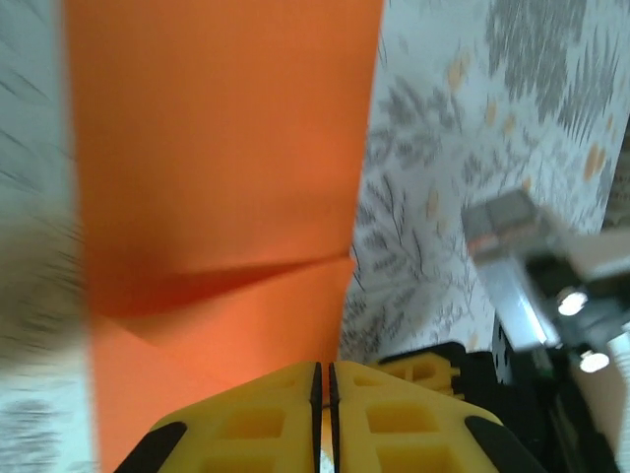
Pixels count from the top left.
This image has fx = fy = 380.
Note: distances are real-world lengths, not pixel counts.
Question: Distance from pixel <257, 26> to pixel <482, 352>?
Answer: around 14.6 cm

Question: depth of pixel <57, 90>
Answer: around 8.0 cm

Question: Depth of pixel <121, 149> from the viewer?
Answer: around 9.1 cm

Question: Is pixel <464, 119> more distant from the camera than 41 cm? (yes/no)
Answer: no

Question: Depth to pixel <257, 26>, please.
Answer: around 10.6 cm

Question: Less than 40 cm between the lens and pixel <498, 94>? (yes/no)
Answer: yes

